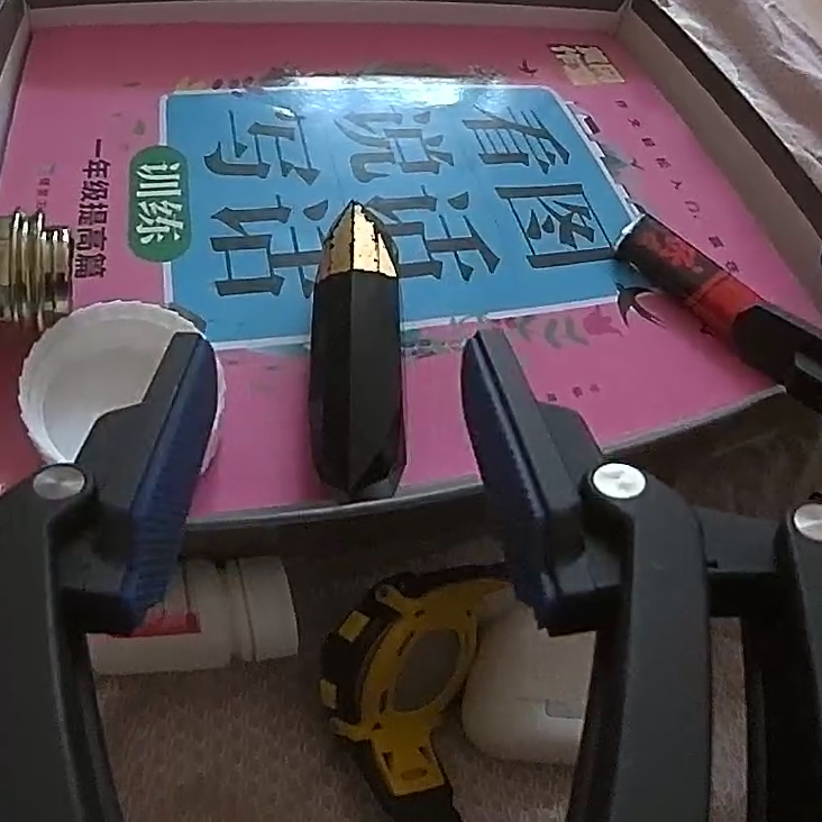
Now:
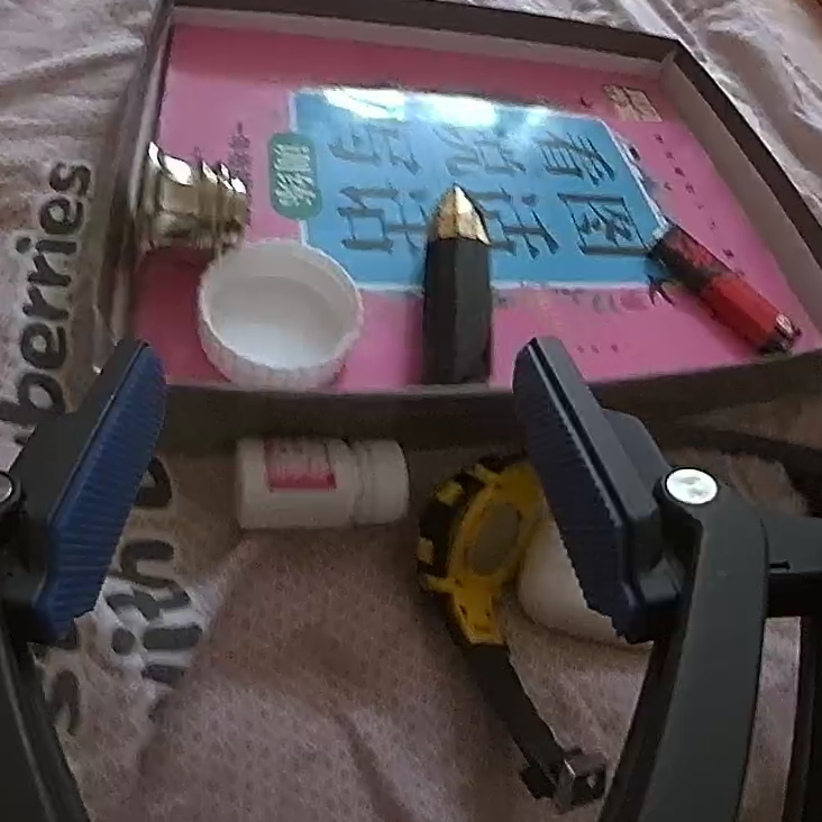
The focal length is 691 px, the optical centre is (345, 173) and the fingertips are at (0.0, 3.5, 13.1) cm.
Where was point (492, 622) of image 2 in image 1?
[429, 759]
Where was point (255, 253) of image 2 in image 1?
[86, 322]
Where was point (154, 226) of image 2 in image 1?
out of view
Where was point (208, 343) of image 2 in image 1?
[28, 447]
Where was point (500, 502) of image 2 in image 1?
[426, 630]
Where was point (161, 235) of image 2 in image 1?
out of view
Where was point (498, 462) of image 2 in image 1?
[416, 582]
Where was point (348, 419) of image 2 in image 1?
[213, 536]
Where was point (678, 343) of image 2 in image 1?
[662, 377]
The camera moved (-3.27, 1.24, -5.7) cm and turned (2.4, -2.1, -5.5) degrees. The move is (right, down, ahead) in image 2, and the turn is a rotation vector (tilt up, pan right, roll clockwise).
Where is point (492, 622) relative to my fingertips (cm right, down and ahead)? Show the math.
In image 1: (429, 759)
Lens distortion: too large to triangulate
Depth ≈ 16.7 cm
Right of the camera ≈ 4.3 cm
Down from the camera ≈ 13.1 cm
From the fingertips = (right, down, depth) - fingertips = (4.3, 13.1, 16.7) - (0.0, 3.5, 13.1) = (4.3, 9.6, 3.6) cm
Is that point where the fingertips would close? no
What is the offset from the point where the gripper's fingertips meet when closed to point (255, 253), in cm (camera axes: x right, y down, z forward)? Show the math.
In image 1: (86, 322)
Lens distortion: too large to triangulate
Depth ≈ 21.9 cm
Right of the camera = (x - centre x) × depth / focal length = (255 - 345) × 21.9 / 691 = -2.9 cm
Down from the camera = (y - centre y) × depth / focal length = (253 - 173) × 21.9 / 691 = 2.5 cm
From the fingertips = (right, down, depth) - fingertips = (-2.9, 2.5, 21.9) - (0.0, 3.5, 13.1) = (-2.9, -1.0, 8.8) cm
Is that point where the fingertips would close? no
